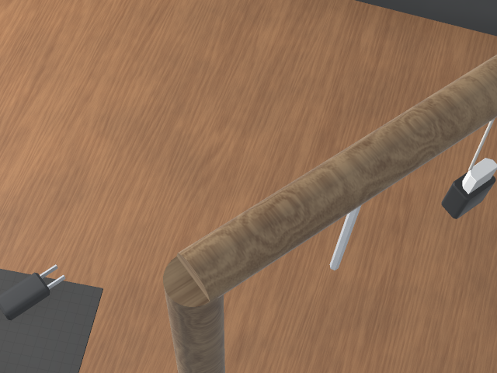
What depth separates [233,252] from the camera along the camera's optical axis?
0.357m

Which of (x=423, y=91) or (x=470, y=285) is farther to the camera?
(x=423, y=91)

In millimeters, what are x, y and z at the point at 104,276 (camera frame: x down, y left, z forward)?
(81, 131, 834)

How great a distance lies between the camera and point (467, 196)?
0.497 meters

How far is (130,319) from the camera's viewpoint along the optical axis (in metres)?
0.814

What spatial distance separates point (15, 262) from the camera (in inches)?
33.05

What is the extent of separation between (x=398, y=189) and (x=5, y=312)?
1.248 feet

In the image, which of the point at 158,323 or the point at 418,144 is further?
the point at 158,323

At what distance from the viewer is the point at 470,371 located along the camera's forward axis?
31.33 inches

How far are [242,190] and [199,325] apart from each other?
0.506m

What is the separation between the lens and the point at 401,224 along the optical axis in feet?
2.835

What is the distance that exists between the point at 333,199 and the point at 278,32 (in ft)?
2.050

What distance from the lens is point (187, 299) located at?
35.9 centimetres

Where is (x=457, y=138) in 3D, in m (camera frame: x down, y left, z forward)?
(-0.021, -0.090, 0.396)

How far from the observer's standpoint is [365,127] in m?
0.917

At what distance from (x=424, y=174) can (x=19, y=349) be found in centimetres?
41.0

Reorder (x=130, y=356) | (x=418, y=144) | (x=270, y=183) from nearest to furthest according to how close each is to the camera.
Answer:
(x=418, y=144) < (x=130, y=356) < (x=270, y=183)

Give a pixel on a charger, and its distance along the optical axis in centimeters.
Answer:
(26, 294), 80.3 centimeters
